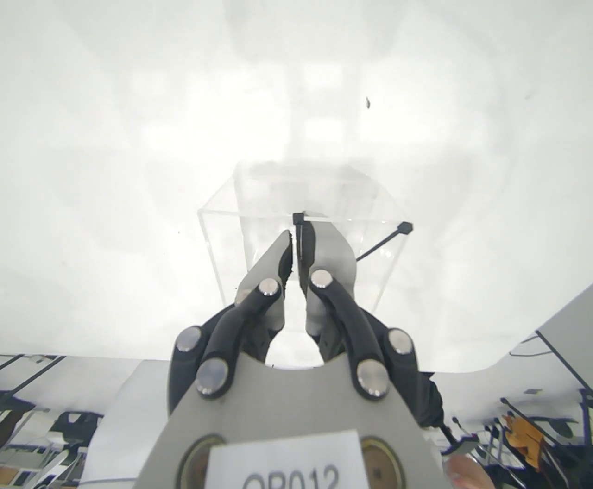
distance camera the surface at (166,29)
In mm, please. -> 86 mm
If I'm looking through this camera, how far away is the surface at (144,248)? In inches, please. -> 6.3 in
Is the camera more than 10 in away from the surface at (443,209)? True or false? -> False
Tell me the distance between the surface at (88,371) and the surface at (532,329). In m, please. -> 3.308 m
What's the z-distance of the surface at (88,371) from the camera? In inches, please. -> 82.0 in
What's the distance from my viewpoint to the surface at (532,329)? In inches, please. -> 8.0 in
